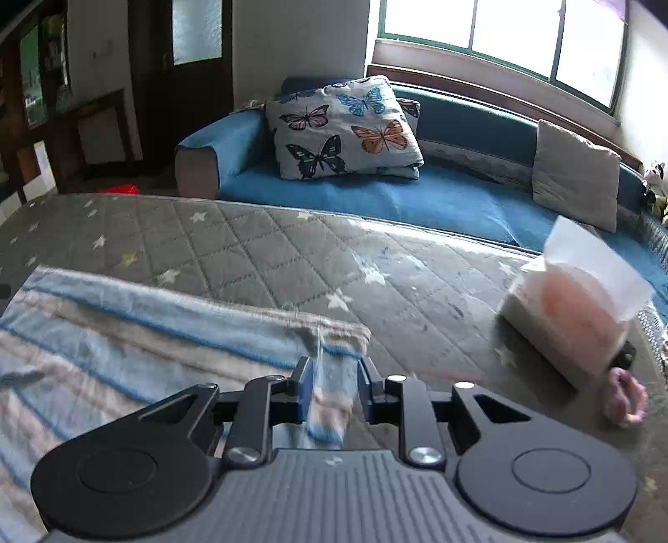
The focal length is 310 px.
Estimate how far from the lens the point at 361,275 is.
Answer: 12.0 inches.
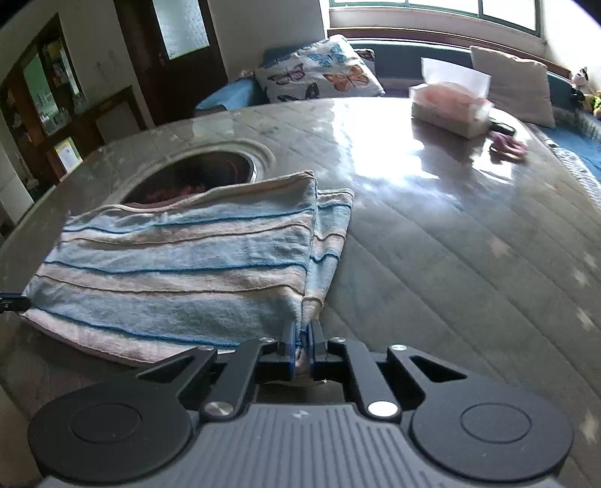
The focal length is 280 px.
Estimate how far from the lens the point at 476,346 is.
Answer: 6.1 inches.
